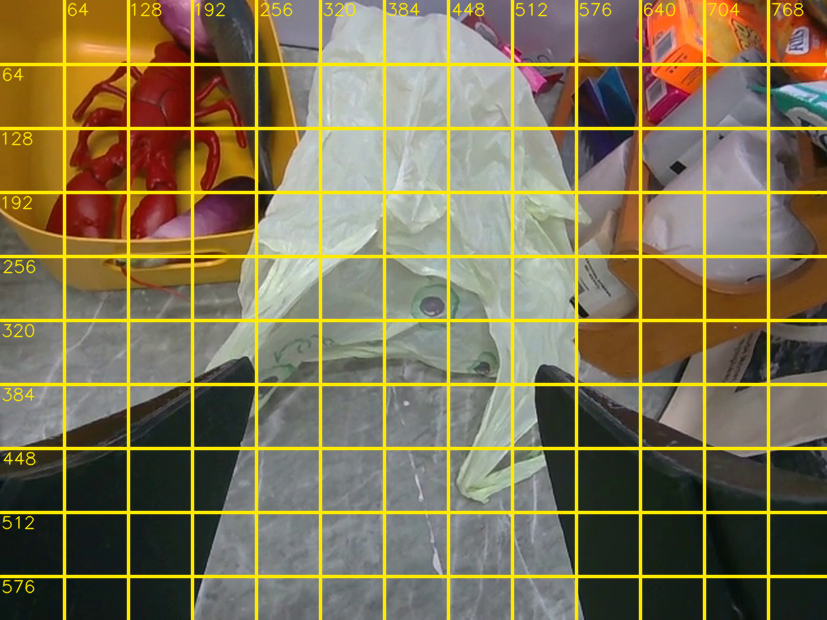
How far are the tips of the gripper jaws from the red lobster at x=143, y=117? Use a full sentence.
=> The distance separating the red lobster at x=143, y=117 from the fingertips is 0.400 m.
